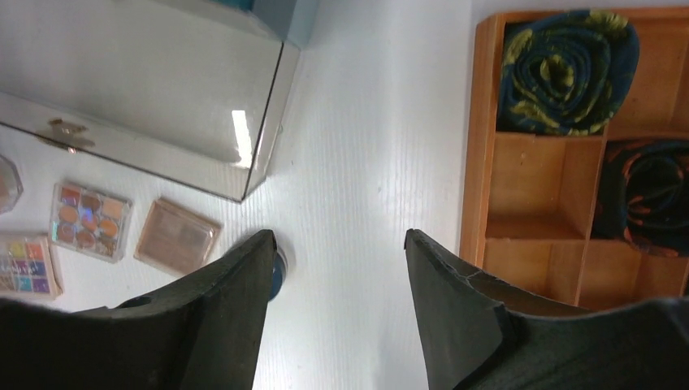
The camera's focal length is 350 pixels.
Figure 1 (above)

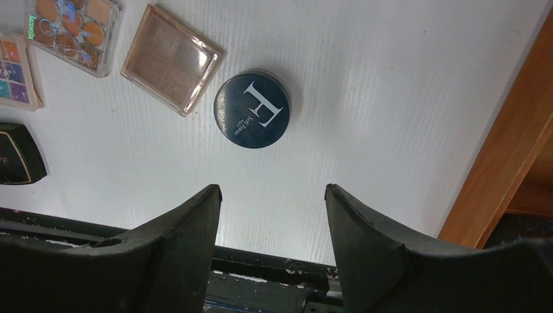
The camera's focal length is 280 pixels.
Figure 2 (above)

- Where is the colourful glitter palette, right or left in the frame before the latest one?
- left
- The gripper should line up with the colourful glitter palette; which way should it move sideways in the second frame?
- left
